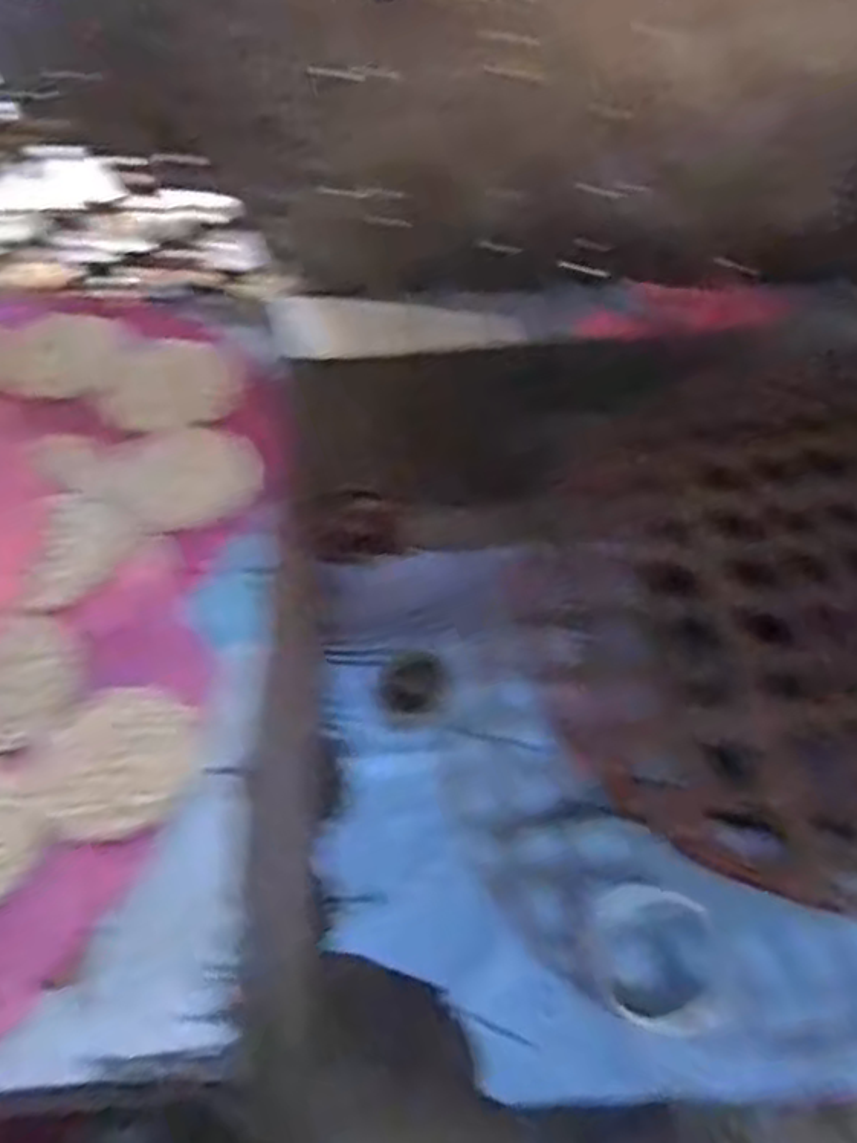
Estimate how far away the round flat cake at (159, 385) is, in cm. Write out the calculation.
Opposite edges: (94, 400), (244, 378)
Real size ≈ 10.0 cm
Size in the image = √((244 - 94)² + (400 - 378)²) = 152 px
Focal length ≈ 1020 px
Depth = focal length × real size / size in the image = 1020 × 10.0 / 152 = 67.1 cm
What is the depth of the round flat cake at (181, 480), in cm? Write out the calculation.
Opposite edges: (102, 493), (261, 455)
Real size ≈ 10.2 cm
Size in the image = √((261 - 102)² + (493 - 455)²) = 163 px
Depth = focal length × real size / size in the image = 1020 × 10.2 / 163 = 63.8 cm
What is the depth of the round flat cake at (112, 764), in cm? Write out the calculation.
Opposite edges: (26, 764), (198, 764)
Real size ≈ 8.6 cm
Size in the image = 198 - 26 = 172 px
Depth = focal length × real size / size in the image = 1020 × 8.6 / 172 = 51.0 cm
